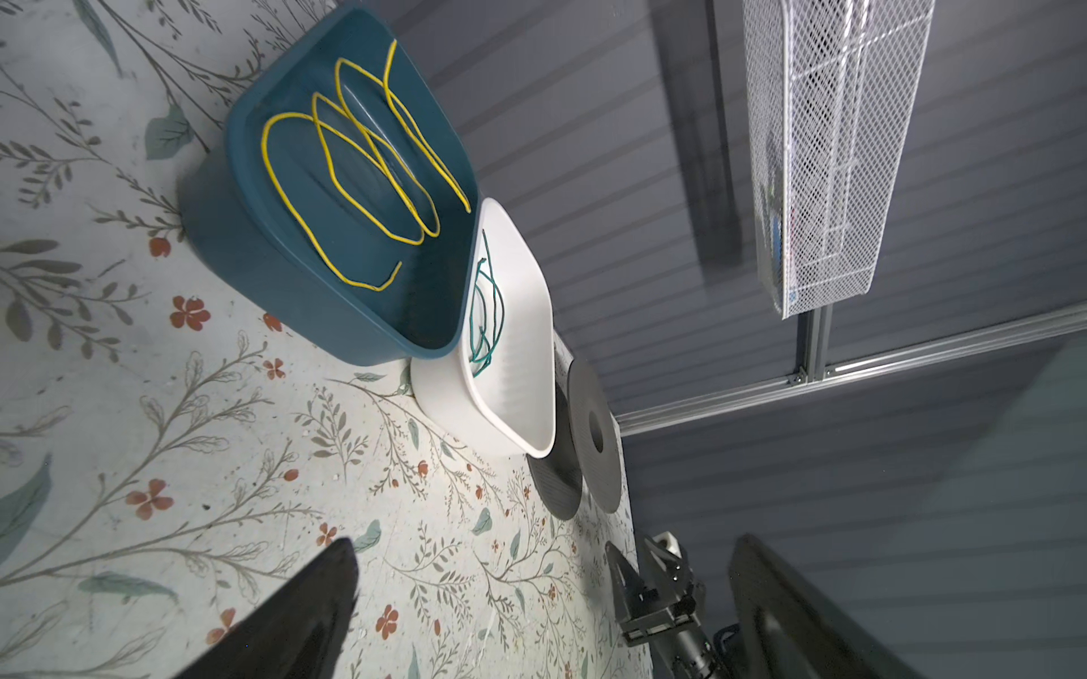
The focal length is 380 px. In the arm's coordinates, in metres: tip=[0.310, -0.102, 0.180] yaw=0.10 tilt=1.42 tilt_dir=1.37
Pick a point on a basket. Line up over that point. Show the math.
Basket: at (835, 55)
Spot straight below the gripper: (161, 630)
Gap right in the picture ≈ 0.086 m
Gap up in the picture ≈ 0.349 m
Picture right, in the arm's axes = (cos(yaw), sin(yaw)) = (cos(0.10), sin(0.10)) = (0.995, 0.100)
Picture up, in the arm's axes = (-sin(yaw), cos(yaw)) = (-0.100, 0.995)
Move = gap right * picture right + gap up * picture up = 0.086 * (0.995, 0.100) + 0.349 * (-0.100, 0.995) = (0.051, 0.356) m
Goal = tip + move = (0.310, -0.102) + (0.051, 0.356) = (0.361, 0.254) m
Distance to move = sqrt(0.051^2 + 0.356^2) = 0.360 m
Lined up before the move (within 0.02 m)? 0.360 >= 0.02, so no
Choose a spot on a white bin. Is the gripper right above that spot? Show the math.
White bin: at (507, 392)
Spot straight below the gripper: (161, 630)
Gap right in the picture ≈ 0.202 m
Gap up in the picture ≈ 0.235 m
Picture right, in the arm's axes = (cos(yaw), sin(yaw)) = (cos(0.10), sin(0.10)) = (0.995, 0.100)
Picture up, in the arm's axes = (-sin(yaw), cos(yaw)) = (-0.100, 0.995)
Move = gap right * picture right + gap up * picture up = 0.202 * (0.995, 0.100) + 0.235 * (-0.100, 0.995) = (0.177, 0.254) m
Goal = tip + move = (0.310, -0.102) + (0.177, 0.254) = (0.487, 0.152) m
Distance to move = sqrt(0.177^2 + 0.254^2) = 0.310 m
Lined up (within 0.02 m)? 0.310 >= 0.02, so no
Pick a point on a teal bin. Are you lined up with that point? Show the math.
Teal bin: at (251, 241)
Spot straight below the gripper: (161, 630)
Gap right in the picture ≈ -0.067 m (measured in the arm's xy plane; from this camera angle, the point appears right of the landing spot)
Gap up in the picture ≈ 0.121 m
Picture right, in the arm's axes = (cos(yaw), sin(yaw)) = (cos(0.10), sin(0.10)) = (0.995, 0.100)
Picture up, in the arm's axes = (-sin(yaw), cos(yaw)) = (-0.100, 0.995)
Move = gap right * picture right + gap up * picture up = -0.067 * (0.995, 0.100) + 0.121 * (-0.100, 0.995) = (-0.079, 0.114) m
Goal = tip + move = (0.310, -0.102) + (-0.079, 0.114) = (0.231, 0.012) m
Distance to move = sqrt((-0.079)^2 + 0.114^2) = 0.139 m
Lined up (within 0.02 m)? 0.139 >= 0.02, so no
